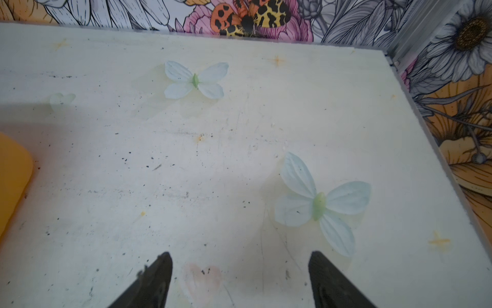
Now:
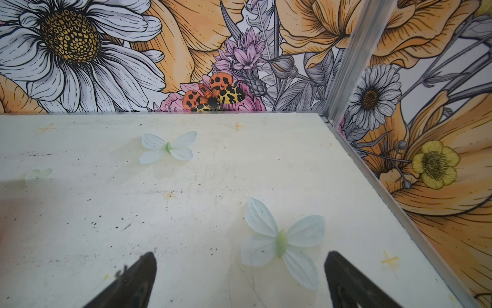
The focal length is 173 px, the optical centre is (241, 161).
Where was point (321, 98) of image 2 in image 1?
[393, 29]
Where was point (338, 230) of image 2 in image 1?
[385, 202]
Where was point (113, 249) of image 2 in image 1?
[147, 188]
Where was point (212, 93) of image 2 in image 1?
[249, 10]
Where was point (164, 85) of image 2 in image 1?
out of view
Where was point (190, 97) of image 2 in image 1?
[220, 14]
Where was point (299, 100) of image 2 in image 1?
[361, 29]
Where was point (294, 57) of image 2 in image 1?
out of view
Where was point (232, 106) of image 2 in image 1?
[270, 31]
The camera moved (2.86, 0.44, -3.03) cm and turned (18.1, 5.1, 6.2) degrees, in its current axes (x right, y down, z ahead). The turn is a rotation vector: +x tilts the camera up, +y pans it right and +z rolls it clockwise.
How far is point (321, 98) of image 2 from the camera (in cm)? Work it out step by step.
Same point in image 1: (393, 29)
Lens distortion: small, but non-square pixels can throw off triangulation
Estimated depth ≈ 44.9 cm
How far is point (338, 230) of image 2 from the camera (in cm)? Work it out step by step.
Same point in image 1: (385, 202)
Lens distortion: small
Corrected for the turn = (385, 202) rotated by (-18.1, -5.1, -6.2) degrees = (382, 244)
Shift in x = 382 − 338 = 44 px
Pixels from centre = 382 − 241 = 141 px
Depth = (focal length × move right − pixels from centre × move ahead) / shift = (173 × 2.86 − 141 × (-3.03)) / 44 = (494.78 − (-427.23)) / 44 = 922.01 / 44 = 21.0 cm
